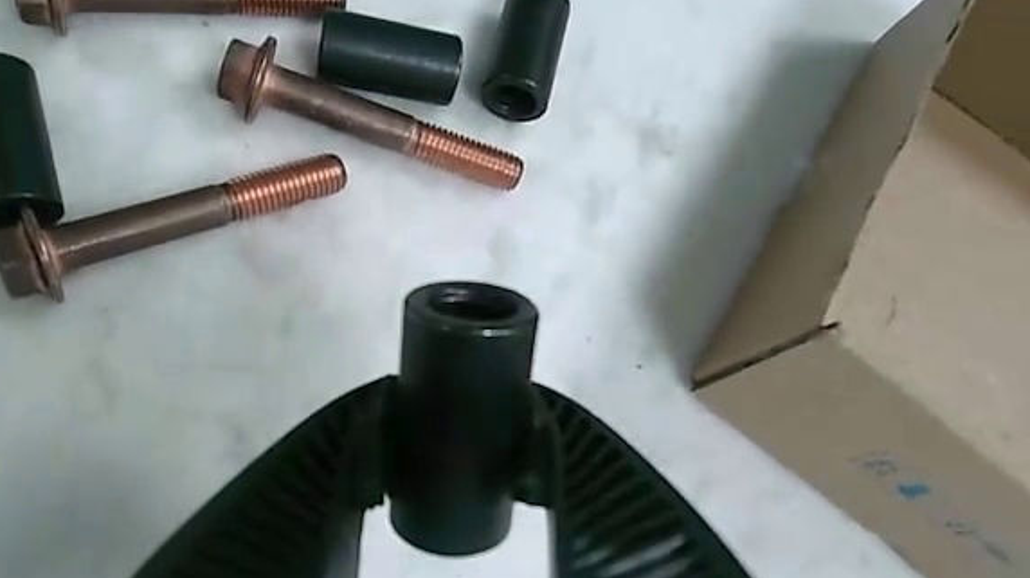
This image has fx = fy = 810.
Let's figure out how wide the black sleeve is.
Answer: 2.2 cm
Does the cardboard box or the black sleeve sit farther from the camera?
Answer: the cardboard box
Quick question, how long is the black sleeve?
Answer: 4.2 cm
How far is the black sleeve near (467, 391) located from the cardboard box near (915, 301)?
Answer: 16.3 cm
